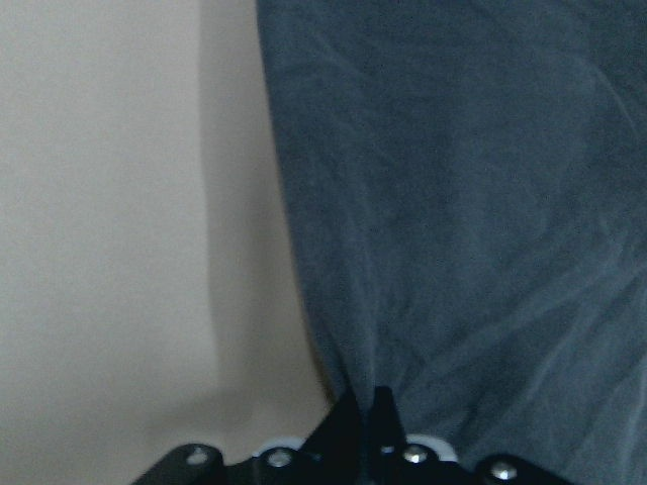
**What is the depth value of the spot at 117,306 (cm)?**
12.7 cm

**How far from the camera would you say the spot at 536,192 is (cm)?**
19.5 cm

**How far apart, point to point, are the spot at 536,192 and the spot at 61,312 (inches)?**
7.0 in

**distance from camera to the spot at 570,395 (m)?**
0.189 m

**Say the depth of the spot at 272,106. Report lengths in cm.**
15.5 cm

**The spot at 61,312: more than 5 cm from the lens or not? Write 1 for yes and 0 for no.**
1

